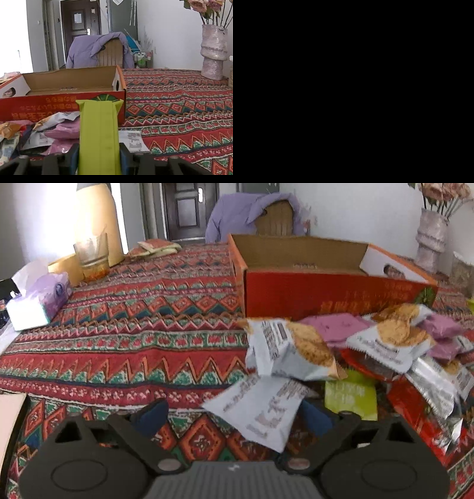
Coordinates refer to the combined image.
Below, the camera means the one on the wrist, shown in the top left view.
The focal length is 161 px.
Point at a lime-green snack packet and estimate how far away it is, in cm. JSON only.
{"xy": [98, 136], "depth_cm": 12.8}
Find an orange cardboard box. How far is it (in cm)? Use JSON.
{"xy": [55, 107], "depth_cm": 29.9}
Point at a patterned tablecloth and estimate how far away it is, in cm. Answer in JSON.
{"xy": [195, 117], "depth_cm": 30.4}
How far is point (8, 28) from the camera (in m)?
2.40
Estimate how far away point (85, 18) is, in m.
4.25
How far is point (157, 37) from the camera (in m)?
1.68
